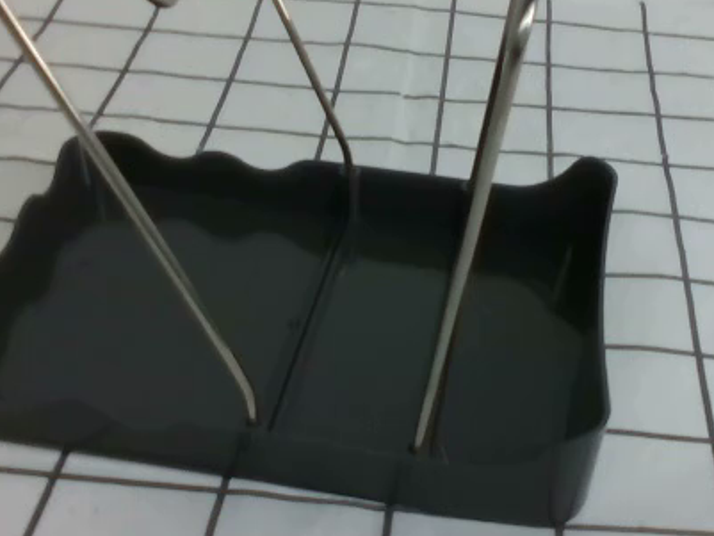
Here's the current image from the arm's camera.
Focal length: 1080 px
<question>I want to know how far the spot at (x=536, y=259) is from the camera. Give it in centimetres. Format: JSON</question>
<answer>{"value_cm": 41.9}</answer>
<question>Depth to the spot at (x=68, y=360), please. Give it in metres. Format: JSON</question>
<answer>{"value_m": 0.375}</answer>
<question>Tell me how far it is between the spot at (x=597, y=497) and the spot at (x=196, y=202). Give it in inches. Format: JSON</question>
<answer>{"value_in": 8.1}</answer>
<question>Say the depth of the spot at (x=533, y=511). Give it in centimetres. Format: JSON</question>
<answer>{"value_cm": 31.6}</answer>
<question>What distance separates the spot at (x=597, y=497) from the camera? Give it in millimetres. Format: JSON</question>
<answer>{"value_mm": 332}</answer>
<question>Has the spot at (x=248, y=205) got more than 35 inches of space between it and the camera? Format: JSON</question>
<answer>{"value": false}</answer>
